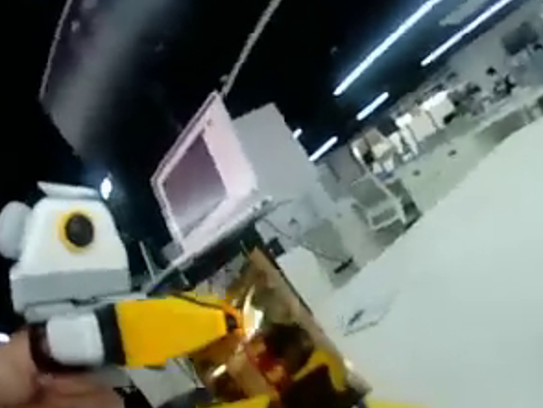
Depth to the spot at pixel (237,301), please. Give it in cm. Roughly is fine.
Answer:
The depth is 14 centimeters.
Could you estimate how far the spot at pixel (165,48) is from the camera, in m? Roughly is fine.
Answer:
About 0.69 meters from the camera.
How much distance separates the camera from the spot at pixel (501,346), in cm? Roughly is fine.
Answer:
The camera is 18 centimeters from the spot at pixel (501,346).
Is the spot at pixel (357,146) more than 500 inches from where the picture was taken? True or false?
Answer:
False.
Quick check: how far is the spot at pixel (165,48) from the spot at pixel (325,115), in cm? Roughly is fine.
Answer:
approx 536 centimeters
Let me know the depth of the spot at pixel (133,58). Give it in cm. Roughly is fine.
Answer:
The depth is 74 centimeters.
